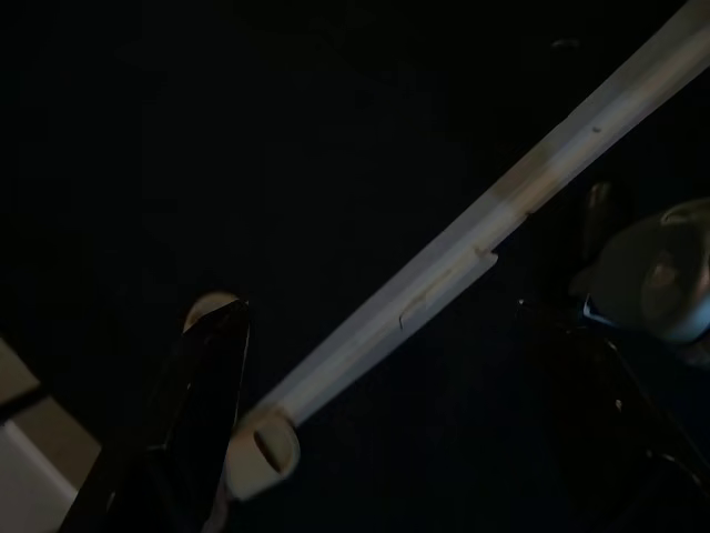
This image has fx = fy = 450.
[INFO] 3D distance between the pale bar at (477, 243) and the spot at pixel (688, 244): 31 centimetres.
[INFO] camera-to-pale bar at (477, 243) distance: 55 centimetres.
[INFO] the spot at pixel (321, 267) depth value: 59 centimetres.
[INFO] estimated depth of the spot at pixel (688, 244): 24 centimetres.
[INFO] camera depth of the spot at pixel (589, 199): 54 centimetres.
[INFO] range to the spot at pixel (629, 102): 53 centimetres.
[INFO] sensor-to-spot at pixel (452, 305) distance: 57 centimetres.
